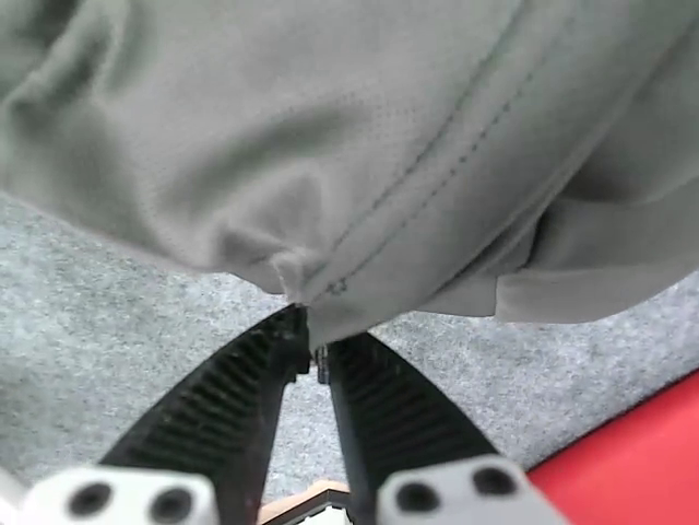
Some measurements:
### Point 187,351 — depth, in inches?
7.7

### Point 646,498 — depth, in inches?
8.3

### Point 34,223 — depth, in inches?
6.7

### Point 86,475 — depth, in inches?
3.0

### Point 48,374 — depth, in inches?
8.4

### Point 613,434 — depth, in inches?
7.9

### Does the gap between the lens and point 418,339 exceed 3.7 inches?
yes

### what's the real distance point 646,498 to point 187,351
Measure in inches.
8.0

